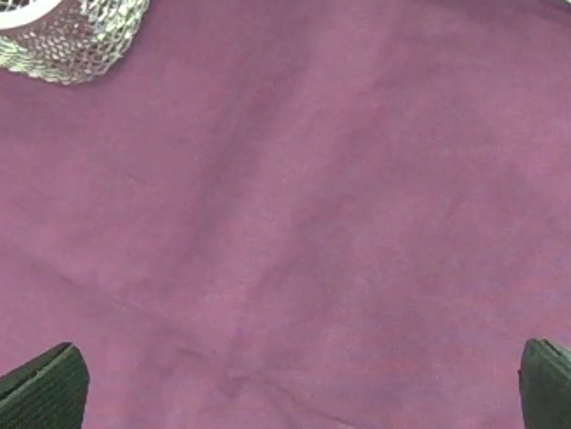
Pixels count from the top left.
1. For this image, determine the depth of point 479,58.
about 295 millimetres
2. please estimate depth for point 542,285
about 270 millimetres
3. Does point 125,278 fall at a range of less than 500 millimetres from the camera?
yes
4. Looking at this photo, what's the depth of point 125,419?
about 287 millimetres
